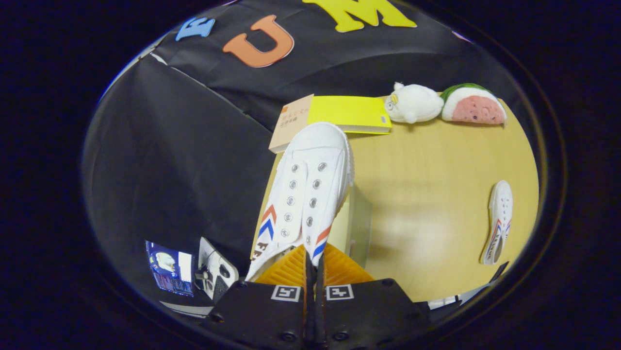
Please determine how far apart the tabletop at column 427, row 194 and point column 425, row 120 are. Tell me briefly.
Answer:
Around 26.2 cm.
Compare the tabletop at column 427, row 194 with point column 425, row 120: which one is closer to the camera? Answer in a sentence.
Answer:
It looks like the tabletop at column 427, row 194 is nearer.
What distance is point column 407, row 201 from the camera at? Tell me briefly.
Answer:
Around 33.5 cm.
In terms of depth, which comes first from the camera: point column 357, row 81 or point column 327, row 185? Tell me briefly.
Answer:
Point column 327, row 185.
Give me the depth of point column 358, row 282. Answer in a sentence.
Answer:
It's about 7.2 cm away.
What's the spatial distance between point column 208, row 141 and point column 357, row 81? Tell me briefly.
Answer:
About 82.5 cm.
